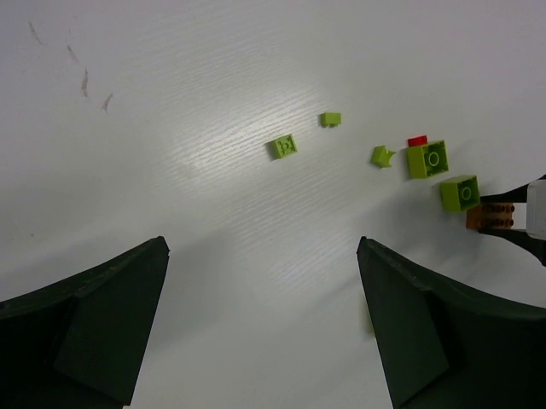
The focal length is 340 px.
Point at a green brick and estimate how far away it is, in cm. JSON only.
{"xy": [459, 191], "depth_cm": 34.4}
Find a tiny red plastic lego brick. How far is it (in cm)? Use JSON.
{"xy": [418, 141], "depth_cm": 33.2}
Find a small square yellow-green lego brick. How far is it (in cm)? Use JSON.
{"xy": [283, 145], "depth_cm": 27.2}
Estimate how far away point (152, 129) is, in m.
0.243
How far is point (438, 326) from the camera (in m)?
0.077
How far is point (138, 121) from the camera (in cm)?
23.9
